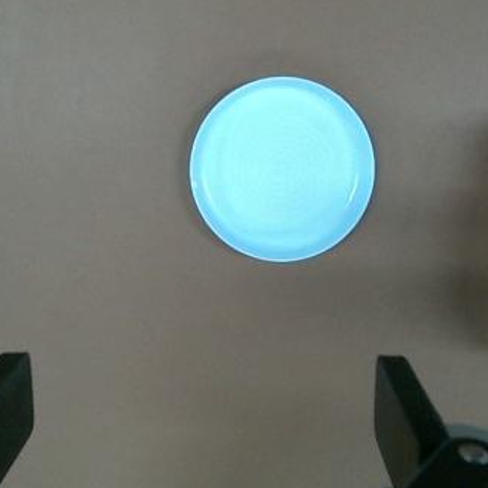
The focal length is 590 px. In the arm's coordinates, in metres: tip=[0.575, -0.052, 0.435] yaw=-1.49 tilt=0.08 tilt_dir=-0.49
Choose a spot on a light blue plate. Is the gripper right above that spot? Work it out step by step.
Light blue plate: pixel (280, 170)
Going straight down, the gripper lands at: (211, 222)
Offset right in the image ≈ 0.072 m
Offset up in the image ≈ 0.050 m
Image right, in the arm's axes = (cos(yaw), sin(yaw)) = (cos(-1.49), sin(-1.49)) = (0.081, -0.997)
Image up, in the arm's axes = (-sin(yaw), cos(yaw)) = (0.997, 0.081)
Move = offset right * image right + offset up * image up = 0.072 * (0.081, -0.997) + 0.050 * (0.997, 0.081) = (0.056, -0.068) m
Target = tip + move = (0.575, -0.052) + (0.056, -0.068) = (0.631, -0.120) m
Length of the move = sqrt(0.056^2 + (-0.068)^2) = 0.088 m
Lined up (within 0.02 m)? 0.088 >= 0.02, so no
